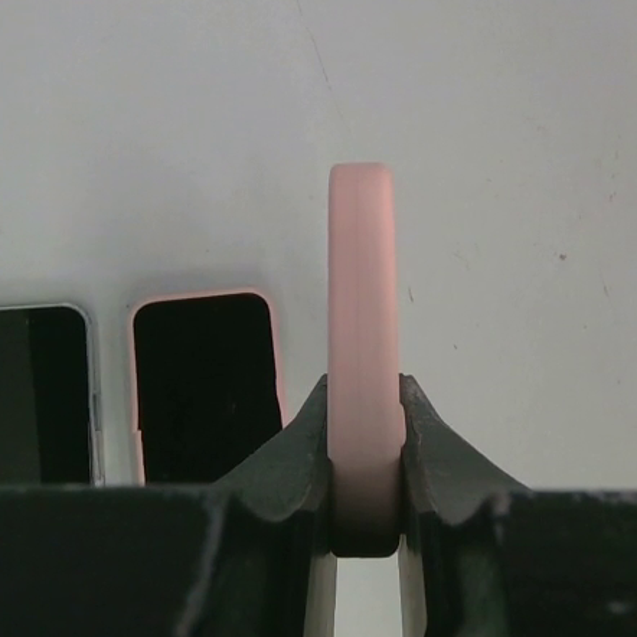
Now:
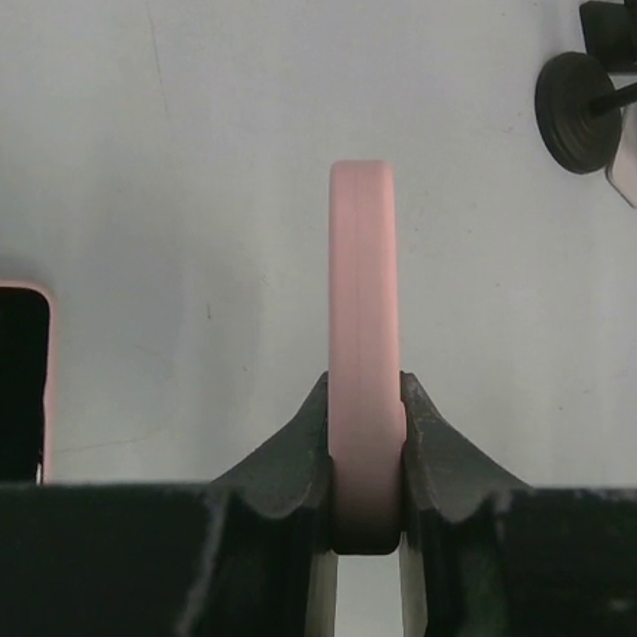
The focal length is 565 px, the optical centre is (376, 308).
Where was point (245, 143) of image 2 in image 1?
[416, 125]
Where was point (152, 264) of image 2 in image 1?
hidden
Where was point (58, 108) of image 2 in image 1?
[250, 133]
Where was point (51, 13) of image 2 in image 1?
[232, 55]
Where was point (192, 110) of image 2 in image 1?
[362, 106]
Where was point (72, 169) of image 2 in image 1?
[269, 183]
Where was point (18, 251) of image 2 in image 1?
[237, 263]
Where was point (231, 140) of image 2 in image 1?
[402, 125]
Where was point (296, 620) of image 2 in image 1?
on the gripper
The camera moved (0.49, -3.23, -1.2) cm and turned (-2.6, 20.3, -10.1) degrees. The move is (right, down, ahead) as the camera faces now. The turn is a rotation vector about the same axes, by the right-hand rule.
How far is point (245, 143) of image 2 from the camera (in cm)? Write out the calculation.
In image 1: (416, 125)
Lens distortion: small
Without the rotation = (416, 125) rotated by (2.6, -20.3, 10.1) degrees = (248, 83)
Parallax in y = 83 - 143 = -60 px
Pixels from centre = 83 - 308 = -225 px
Depth = (focal length * move down - pixels from centre * move ahead) / parallax = (565 * (-3.23) - (-225) * (-1.2)) / (-60) = (-1824.95 - 270) / (-60) = -2094.95 / (-60) = 34.9 cm
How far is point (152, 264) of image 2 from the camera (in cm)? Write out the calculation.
In image 1: hidden, so can't triangulate
Depth ≈ 31.4 cm
